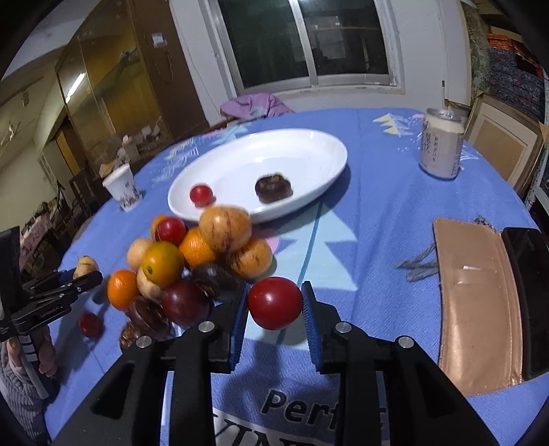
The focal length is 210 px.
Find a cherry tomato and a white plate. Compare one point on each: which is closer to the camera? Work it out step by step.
Cherry tomato: pixel (275, 299), depth ≈ 10.2 cm
White plate: pixel (309, 158), depth ≈ 31.0 cm
Depths: 10.2 < 31.0
Answer: cherry tomato
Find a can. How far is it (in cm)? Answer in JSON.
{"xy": [443, 133], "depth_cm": 18.0}
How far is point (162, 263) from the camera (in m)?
0.147
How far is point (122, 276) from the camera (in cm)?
17.2
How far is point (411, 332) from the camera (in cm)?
11.5
